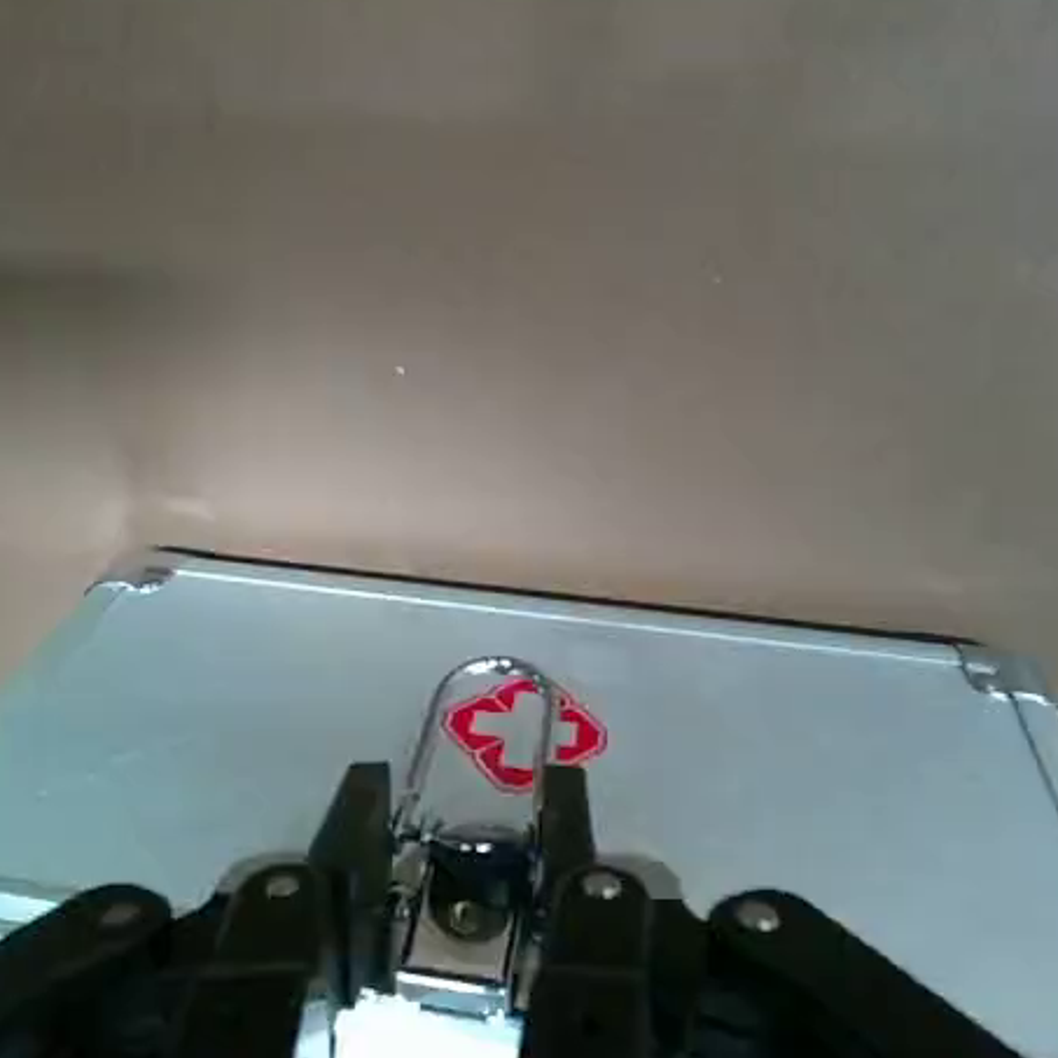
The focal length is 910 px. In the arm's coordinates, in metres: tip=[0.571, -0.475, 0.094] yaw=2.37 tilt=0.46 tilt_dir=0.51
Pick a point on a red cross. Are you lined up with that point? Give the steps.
Red cross: at (580, 734)
Spot straight below the gripper: (469, 813)
Error right in the picture ≈ 0.016 m
Error up in the picture ≈ -0.016 m (measured parallel to the ground, though from here the point appears above the landing spot)
Picture right, in the arm's axes = (cos(yaw), sin(yaw)) = (cos(2.37), sin(2.37)) = (-0.717, 0.697)
Picture up, in the arm's axes = (-sin(yaw), cos(yaw)) = (-0.697, -0.717)
Move = error right · picture right + error up · picture up = 0.016 · (-0.717, 0.697) + (-0.016) · (-0.697, -0.717) = (0.000, 0.023) m
Target = tip + move = (0.571, -0.475) + (0.000, 0.023) = (0.571, -0.452) m
Distance to move = √(0.000² + 0.023²) = 0.023 m
Lined up (within 0.02 m)? 0.023 ≥ 0.02, so no
